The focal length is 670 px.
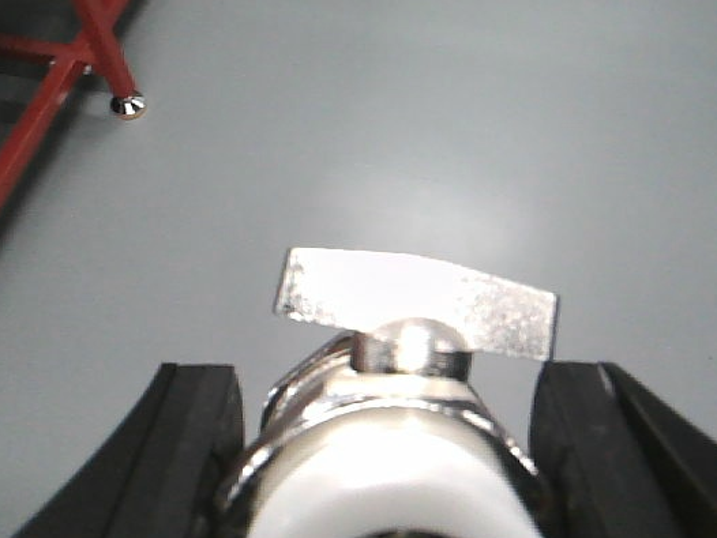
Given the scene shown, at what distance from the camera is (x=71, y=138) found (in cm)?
153.0

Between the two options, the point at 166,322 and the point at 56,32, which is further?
the point at 56,32

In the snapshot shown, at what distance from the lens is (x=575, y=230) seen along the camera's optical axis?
4.501ft

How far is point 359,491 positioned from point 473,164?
55.60 inches

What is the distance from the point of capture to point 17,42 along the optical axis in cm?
165.6

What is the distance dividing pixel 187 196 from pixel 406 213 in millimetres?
464

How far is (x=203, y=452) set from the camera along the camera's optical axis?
0.357ft

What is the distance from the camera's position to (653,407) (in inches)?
4.62

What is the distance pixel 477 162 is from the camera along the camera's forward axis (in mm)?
1461

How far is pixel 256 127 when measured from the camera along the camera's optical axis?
1520 mm

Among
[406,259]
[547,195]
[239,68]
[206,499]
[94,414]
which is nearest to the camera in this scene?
[206,499]

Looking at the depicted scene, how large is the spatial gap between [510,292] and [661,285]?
1276 millimetres

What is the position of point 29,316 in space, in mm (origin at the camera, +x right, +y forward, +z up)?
(-622, 1322, -89)

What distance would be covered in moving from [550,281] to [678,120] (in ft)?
1.796

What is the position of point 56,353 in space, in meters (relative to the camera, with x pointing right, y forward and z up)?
(-0.556, 1.291, -0.155)

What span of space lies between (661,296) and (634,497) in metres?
1.320

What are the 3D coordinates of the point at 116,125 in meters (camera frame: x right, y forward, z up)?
(-0.550, 1.550, 0.327)

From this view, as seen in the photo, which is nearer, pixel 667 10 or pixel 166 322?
pixel 166 322

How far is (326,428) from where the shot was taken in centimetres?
10.9

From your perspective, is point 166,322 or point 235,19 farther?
point 235,19

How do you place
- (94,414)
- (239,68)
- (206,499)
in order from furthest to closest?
(239,68), (94,414), (206,499)

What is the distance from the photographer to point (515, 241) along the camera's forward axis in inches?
53.66

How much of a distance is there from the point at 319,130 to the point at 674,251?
79.5 centimetres
